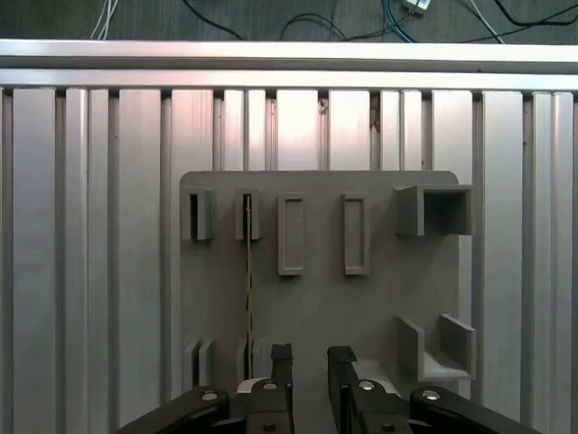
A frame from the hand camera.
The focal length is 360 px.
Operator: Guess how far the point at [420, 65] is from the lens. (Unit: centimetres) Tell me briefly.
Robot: That's 27.4 centimetres.
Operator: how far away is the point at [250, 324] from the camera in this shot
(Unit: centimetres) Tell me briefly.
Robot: It's roughly 25.8 centimetres from the lens.
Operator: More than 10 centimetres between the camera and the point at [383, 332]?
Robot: yes
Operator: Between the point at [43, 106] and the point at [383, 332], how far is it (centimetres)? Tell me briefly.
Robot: About 30.7 centimetres apart.
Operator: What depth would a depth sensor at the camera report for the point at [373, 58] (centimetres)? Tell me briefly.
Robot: That's 27.0 centimetres.
